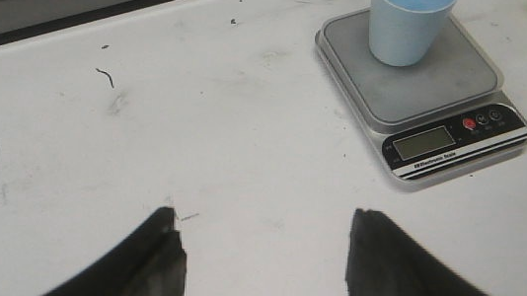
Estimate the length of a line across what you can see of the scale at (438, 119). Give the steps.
Real size ≈ 14.4 cm
Edges: (360, 123), (482, 53)
Size in the image = √((482 - 360)² + (123 - 53)²) = 141 px
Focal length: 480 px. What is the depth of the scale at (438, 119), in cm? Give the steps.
Depth = focal length · real size / size in the image = 480 · 14.4 / 141 = 49.0 cm
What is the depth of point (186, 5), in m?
0.581
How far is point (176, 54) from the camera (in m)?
0.537
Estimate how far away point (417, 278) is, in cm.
8.6
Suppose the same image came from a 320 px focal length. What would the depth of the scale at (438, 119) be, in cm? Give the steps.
Depth = focal length · real size / size in the image = 320 · 14.4 / 141 = 32.7 cm
